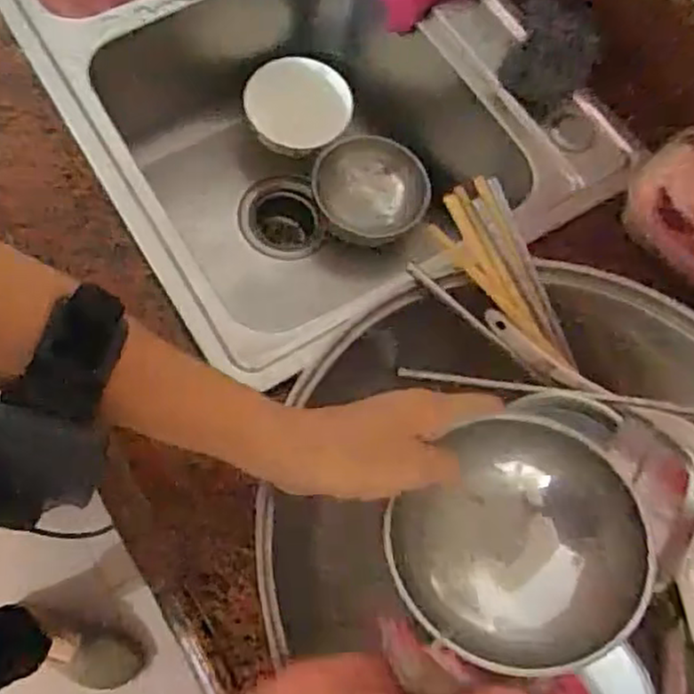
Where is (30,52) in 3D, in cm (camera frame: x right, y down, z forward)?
(-28.2, -26.1, 57.0)

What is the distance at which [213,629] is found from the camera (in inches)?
18.49

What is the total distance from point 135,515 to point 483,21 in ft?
1.755

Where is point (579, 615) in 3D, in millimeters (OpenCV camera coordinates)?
(102, 121, 354)

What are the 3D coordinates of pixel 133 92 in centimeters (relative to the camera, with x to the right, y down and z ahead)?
(-23.7, -27.9, 72.4)

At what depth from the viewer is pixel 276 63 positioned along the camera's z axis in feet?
2.426

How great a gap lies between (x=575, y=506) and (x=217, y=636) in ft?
0.806

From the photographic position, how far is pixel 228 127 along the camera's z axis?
770 mm

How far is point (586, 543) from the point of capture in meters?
0.364

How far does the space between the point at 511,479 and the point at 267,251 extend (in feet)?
1.422

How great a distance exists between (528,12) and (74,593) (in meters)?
1.026

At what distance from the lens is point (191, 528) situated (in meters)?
0.483

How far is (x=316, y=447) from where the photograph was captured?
0.340 m

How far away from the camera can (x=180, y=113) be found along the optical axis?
754mm

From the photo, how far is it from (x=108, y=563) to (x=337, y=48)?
864mm

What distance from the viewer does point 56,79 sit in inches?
22.48

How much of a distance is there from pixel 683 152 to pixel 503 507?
33.3 centimetres

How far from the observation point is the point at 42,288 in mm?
310
